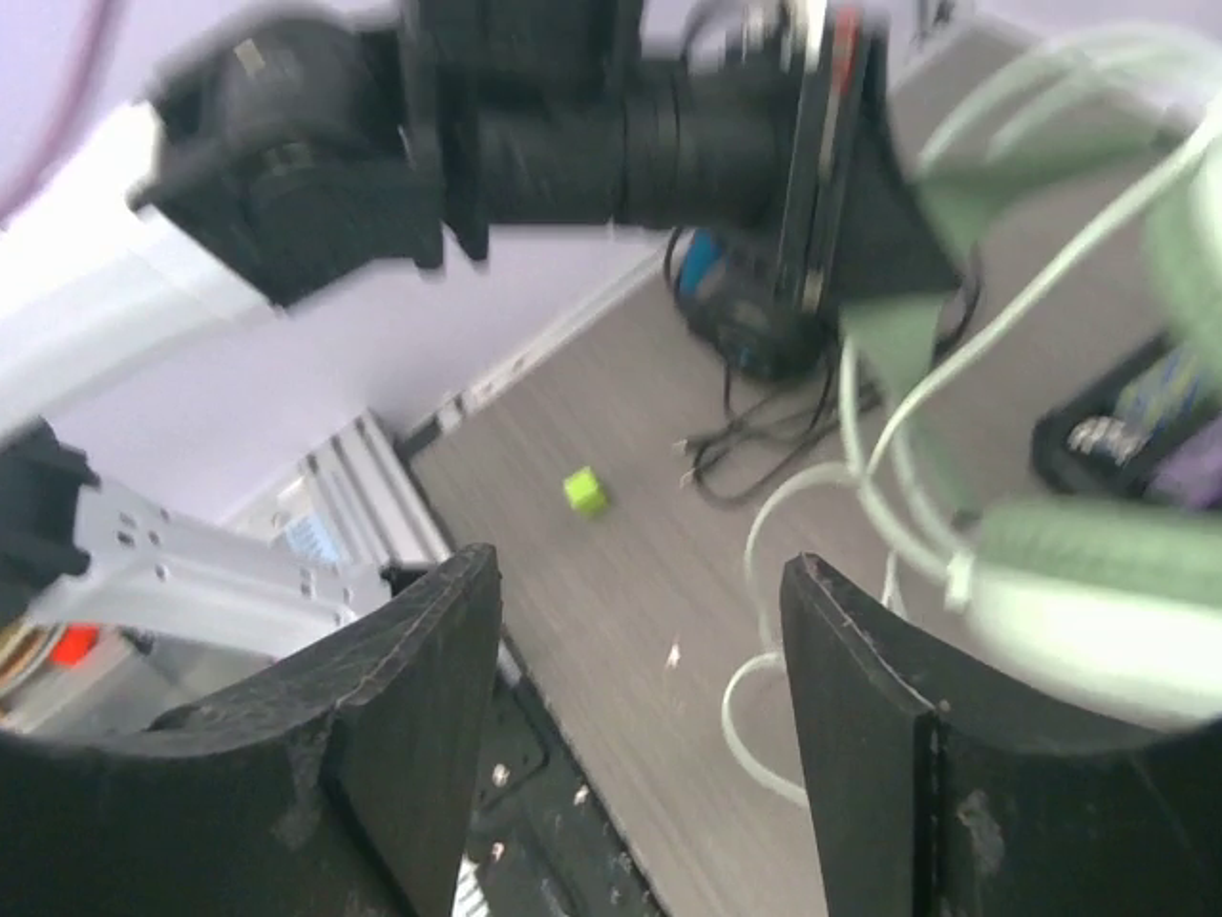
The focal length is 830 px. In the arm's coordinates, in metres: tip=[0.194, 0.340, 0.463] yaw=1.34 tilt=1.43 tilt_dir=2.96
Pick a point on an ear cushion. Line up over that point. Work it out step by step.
Ear cushion: at (1213, 562)
Going straight down, the gripper lands at: (868, 854)
Error right in the picture ≈ 0.117 m
Error up in the picture ≈ 0.020 m
Picture right, in the arm's axes = (cos(yaw), sin(yaw)) = (cos(1.34), sin(1.34)) = (0.229, 0.973)
Picture up, in the arm's axes = (-sin(yaw), cos(yaw)) = (-0.973, 0.229)
Move = error right × picture right + error up × picture up = 0.117 × (0.229, 0.973) + 0.020 × (-0.973, 0.229) = (0.007, 0.118) m
Goal = tip + move = (0.194, 0.340) + (0.007, 0.118) = (0.201, 0.458) m
Length of the move = √(0.007² + 0.118²) = 0.118 m
Lined up already (within 0.02 m)? 0.118 ≥ 0.02, so no
